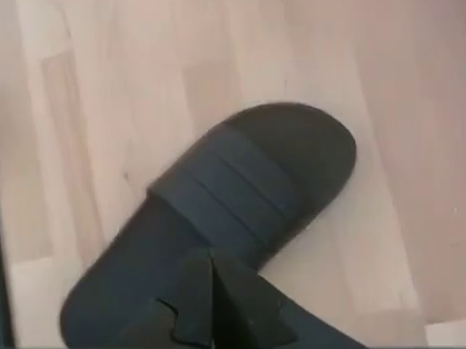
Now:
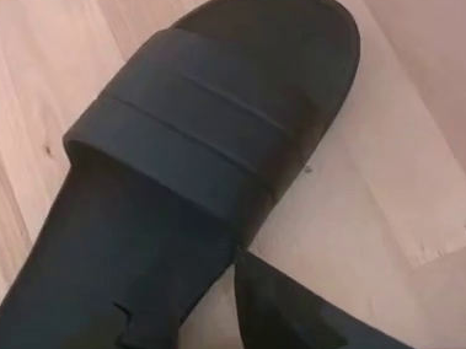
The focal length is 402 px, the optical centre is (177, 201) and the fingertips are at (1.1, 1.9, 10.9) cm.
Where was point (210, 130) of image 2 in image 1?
[242, 210]
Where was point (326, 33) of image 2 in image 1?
[333, 148]
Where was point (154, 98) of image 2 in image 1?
[209, 177]
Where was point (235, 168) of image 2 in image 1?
[252, 238]
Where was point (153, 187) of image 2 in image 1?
[197, 234]
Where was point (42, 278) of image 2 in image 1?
[114, 271]
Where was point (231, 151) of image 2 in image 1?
[253, 227]
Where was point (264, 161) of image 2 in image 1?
[271, 236]
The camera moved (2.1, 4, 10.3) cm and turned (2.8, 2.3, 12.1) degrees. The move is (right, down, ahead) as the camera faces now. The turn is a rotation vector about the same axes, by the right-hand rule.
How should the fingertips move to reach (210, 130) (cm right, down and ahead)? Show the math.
Same point in image 1: (242, 210)
Lens distortion: small
With the camera's turn undone = (242, 210) rotated by (-2.8, -2.3, -12.1) degrees = (228, 217)
Parallax in y = 217 - 130 = 87 px
Pixels from centre = 217 - 201 = 16 px
Depth = (focal length * move down - pixels from centre * move ahead) / parallax = (402 * 4 - 16 * 10.3) / 87 = (1608 - 164.8) / 87 = 1443.2 / 87 = 16.6 cm
Right of the camera = (x - centre x) * depth / focal length = (210 - 177) * 16.6 / 402 = 1.4 cm
Down from the camera = (y - centre y) * depth / focal length = (130 - 201) * 16.6 / 402 = -2.9 cm
From the fingertips = (right, down, depth) - fingertips = (1.4, -2.9, 16.6) - (1.1, 1.9, 10.9) = (0.3, -4.8, 5.7) cm
Between the fingers? no
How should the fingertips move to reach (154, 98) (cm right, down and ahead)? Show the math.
Same point in image 1: (209, 177)
Lens distortion: small
With the camera's turn undone = (209, 177) rotated by (-2.8, -2.3, -12.1) degrees = (189, 192)
Parallax in y = 192 - 98 = 94 px
Pixels from centre = 192 - 201 = -9 px
Depth = (focal length * move down - pixels from centre * move ahead) / parallax = (402 * 4 - (-9) * 10.3) / 94 = (1608 - (-92.7)) / 94 = 1700.7 / 94 = 18.1 cm
Right of the camera = (x - centre x) * depth / focal length = (154 - 177) * 18.1 / 402 = -1.0 cm
Down from the camera = (y - centre y) * depth / focal length = (98 - 201) * 18.1 / 402 = -4.6 cm
From the fingertips = (right, down, depth) - fingertips = (-1.0, -4.6, 18.1) - (1.1, 1.9, 10.9) = (-2.1, -6.5, 7.2) cm
Between the fingers? no
